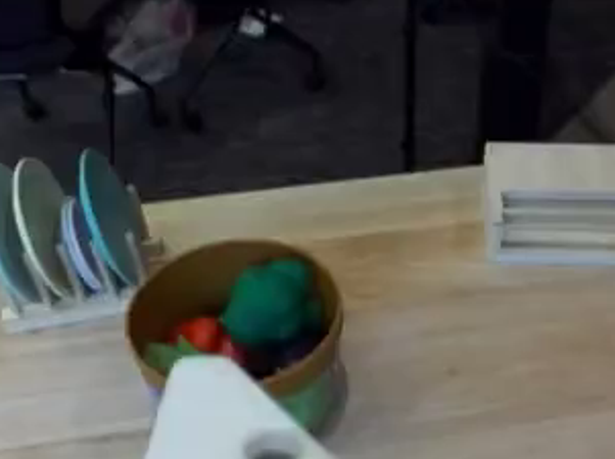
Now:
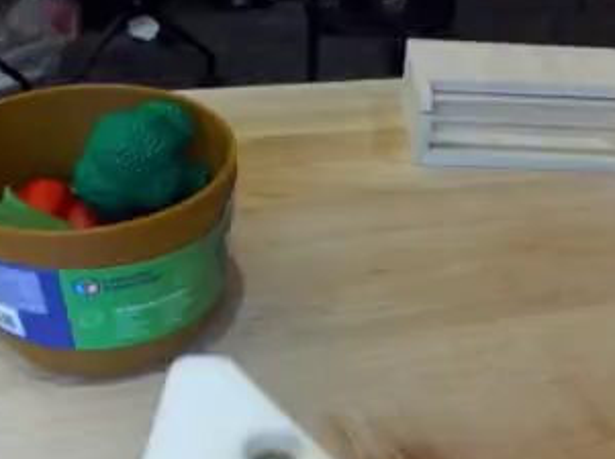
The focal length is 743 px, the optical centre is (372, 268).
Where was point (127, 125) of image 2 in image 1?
[264, 285]
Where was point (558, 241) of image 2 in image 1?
[607, 341]
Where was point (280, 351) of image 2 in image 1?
[376, 446]
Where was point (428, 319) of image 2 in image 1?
[491, 418]
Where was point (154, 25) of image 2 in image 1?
[262, 21]
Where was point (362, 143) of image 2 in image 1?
[445, 240]
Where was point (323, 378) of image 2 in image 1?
out of view
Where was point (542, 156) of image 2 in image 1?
[600, 254]
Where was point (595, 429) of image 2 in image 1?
out of view
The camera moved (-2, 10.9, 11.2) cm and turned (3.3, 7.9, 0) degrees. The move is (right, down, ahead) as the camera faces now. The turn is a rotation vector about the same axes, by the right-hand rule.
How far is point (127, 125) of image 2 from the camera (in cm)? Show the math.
In image 1: (264, 285)
Lens distortion: small
With the camera's turn undone = (264, 285) rotated by (-3.3, -7.9, 0) degrees = (156, 329)
Shift in y = 329 - 125 = 204 px
Pixels from centre = 329 - 268 = 61 px
Depth = (focal length · move down - pixels from centre · move ahead) / shift = (743 · 10.9 - 61 · 11.2) / 204 = (8098.7 - 683.2) / 204 = 7415.5 / 204 = 36.4 cm
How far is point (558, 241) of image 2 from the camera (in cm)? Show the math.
In image 1: (607, 341)
Lens distortion: small
With the camera's turn undone = (607, 341) rotated by (-3.3, -7.9, 0) degrees = (500, 381)
Shift in y = 381 - 241 = 140 px
Pixels from centre = 381 - 268 = 113 px
Depth = (focal length · move down - pixels from centre · move ahead) / shift = (743 · 10.9 - 113 · 11.2) / 140 = (8098.7 - 1265.6) / 140 = 6833.1 / 140 = 48.8 cm
